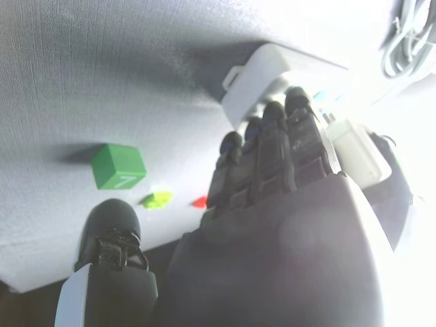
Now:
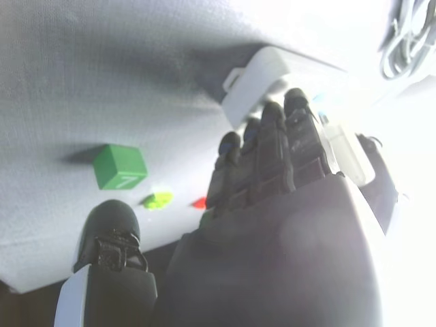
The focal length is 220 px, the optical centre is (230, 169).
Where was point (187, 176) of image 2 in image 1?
[187, 175]
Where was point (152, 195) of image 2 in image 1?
[152, 195]
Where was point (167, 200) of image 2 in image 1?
[166, 200]
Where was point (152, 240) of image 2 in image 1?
[153, 238]
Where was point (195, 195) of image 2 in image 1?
[195, 194]
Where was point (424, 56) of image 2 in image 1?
[426, 55]
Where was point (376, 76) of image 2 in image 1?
[378, 74]
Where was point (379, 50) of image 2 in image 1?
[381, 48]
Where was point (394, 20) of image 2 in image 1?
[395, 18]
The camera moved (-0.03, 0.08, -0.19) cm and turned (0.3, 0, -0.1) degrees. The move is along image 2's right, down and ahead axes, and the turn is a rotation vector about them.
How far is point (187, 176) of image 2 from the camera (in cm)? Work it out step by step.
Same point in image 1: (187, 175)
Lens distortion: small
Without the rotation = (187, 175) rotated by (-0.3, 0, 0.1) degrees = (187, 176)
Disparity in x = 187 - 187 = 0 px, too small to triangulate
Estimated depth ≈ 29.4 cm
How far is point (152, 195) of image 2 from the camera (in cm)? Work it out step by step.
Same point in image 1: (152, 195)
Lens distortion: small
Without the rotation = (152, 195) rotated by (-0.3, 0, 0.1) degrees = (152, 196)
Disparity in y = 196 - 195 = 1 px, too small to triangulate
Estimated depth ≈ 30.1 cm
